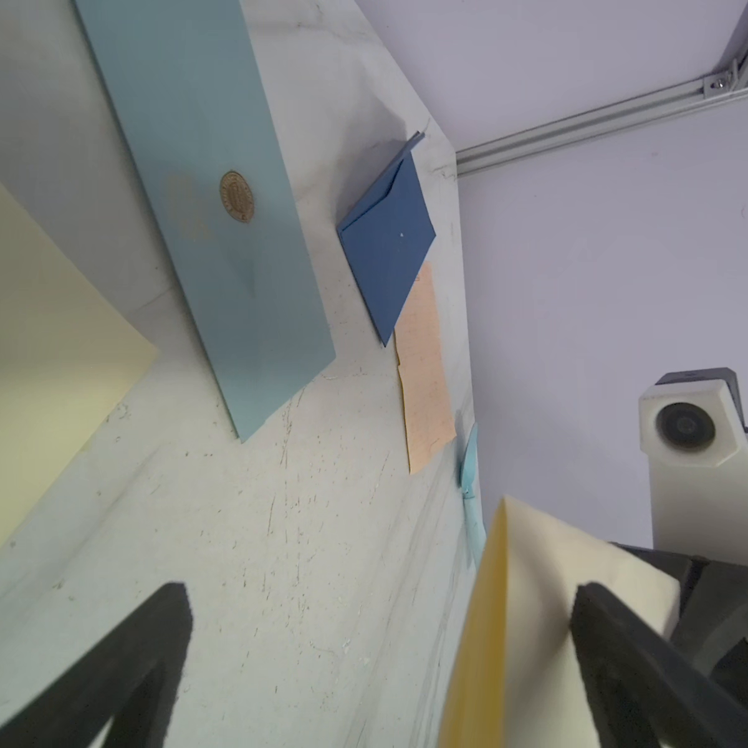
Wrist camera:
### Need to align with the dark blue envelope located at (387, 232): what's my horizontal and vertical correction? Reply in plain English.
0.0 cm to the left and 1.5 cm up to line up with the dark blue envelope located at (387, 232).

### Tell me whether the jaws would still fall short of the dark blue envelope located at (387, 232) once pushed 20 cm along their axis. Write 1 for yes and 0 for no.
1

